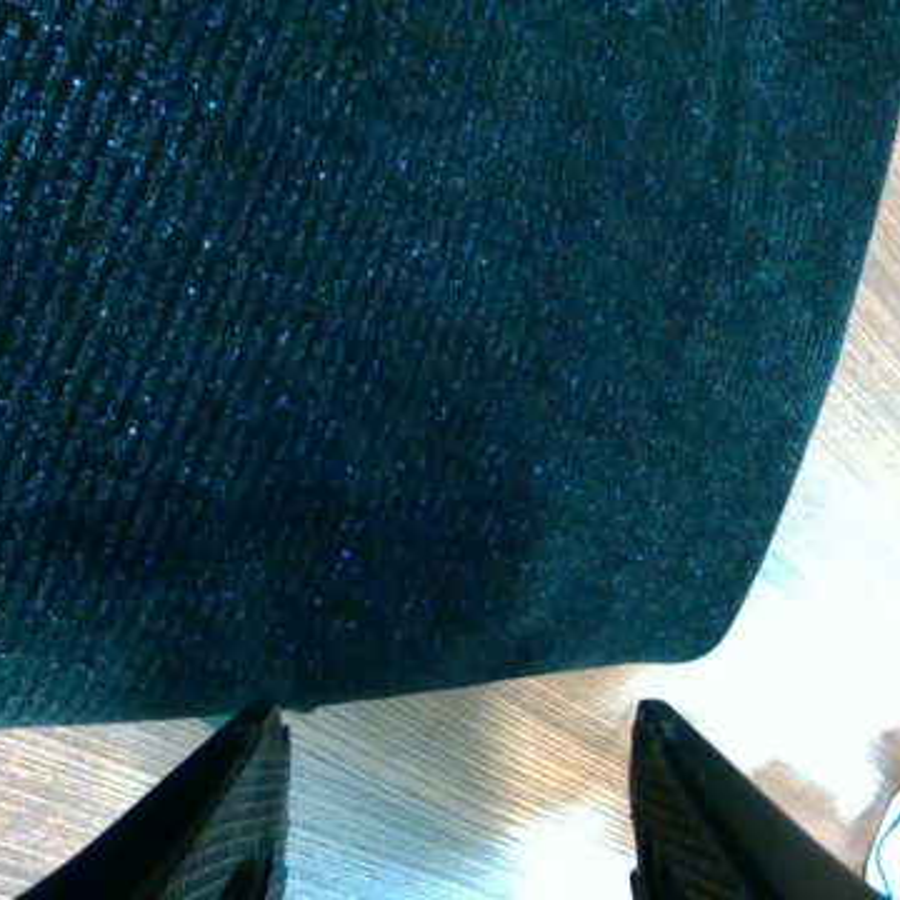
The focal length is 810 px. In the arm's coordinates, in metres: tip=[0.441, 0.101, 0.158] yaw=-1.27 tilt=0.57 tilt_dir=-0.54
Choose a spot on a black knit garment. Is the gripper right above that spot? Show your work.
Black knit garment: pixel (256, 328)
Spot straight below the gripper: (356, 643)
Gap right in the picture ≈ -0.018 m
Gap up in the picture ≈ 0.049 m
Picture right, in the arm's axes = (cos(yaw), sin(yaw)) = (cos(-1.27), sin(-1.27)) = (0.296, -0.955)
Picture up, in the arm's axes = (-sin(yaw), cos(yaw)) = (0.955, 0.296)
Move = gap right × picture right + gap up × picture up = -0.018 × (0.296, -0.955) + 0.049 × (0.955, 0.296) = (0.041, 0.032) m
Target = tip + move = (0.441, 0.101) + (0.041, 0.032) = (0.482, 0.133) m
Distance to move = √(0.041² + 0.032²) = 0.052 m
Lined up (within 0.02 m)? 0.052 ≥ 0.02, so no
